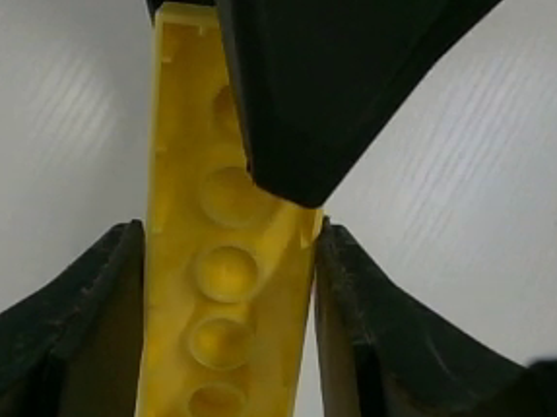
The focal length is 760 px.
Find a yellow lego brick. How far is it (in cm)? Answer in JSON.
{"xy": [228, 258], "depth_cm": 13.6}
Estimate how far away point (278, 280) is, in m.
0.138
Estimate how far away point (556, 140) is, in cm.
33.3
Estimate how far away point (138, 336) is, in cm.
13.3
